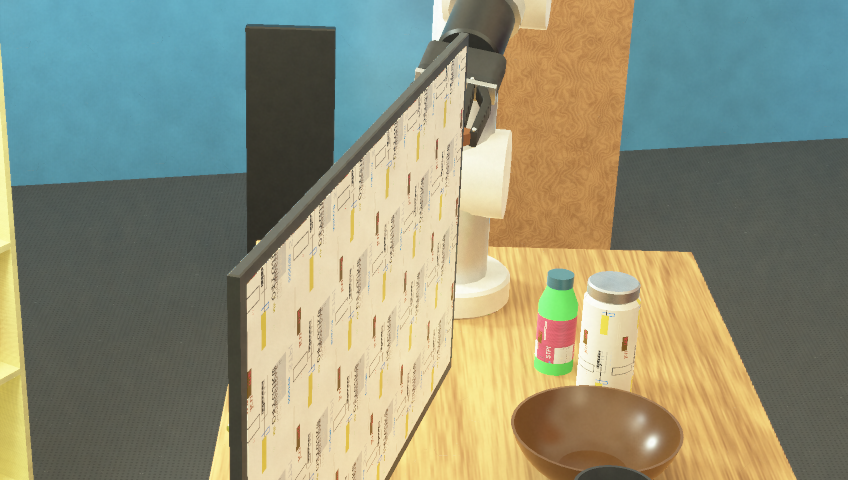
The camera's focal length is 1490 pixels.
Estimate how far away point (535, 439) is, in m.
1.507
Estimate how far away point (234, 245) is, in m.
4.259
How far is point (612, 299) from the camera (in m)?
1.541
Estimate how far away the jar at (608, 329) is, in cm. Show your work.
Actual size ≈ 12.2 cm
Opposite edges: (603, 385), (615, 271)
Size in the image = √((615 - 603)² + (385 - 271)²) = 115 px
Distance = focal length · actual size / size in the image = 1490 · 12.2 / 115 = 158.1 cm
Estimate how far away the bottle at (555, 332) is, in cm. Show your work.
Actual size ≈ 12.2 cm
Opposite edges: (552, 375), (561, 269)
Size in the image = √((561 - 552)² + (375 - 269)²) = 106 px
Distance = focal length · actual size / size in the image = 1490 · 12.2 / 106 = 171.5 cm
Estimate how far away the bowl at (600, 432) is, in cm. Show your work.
Actual size ≈ 16.7 cm
Opposite edges: (513, 432), (682, 432)
Size in the image = 682 - 513 = 169 px
Distance = focal length · actual size / size in the image = 1490 · 16.7 / 169 = 147.2 cm
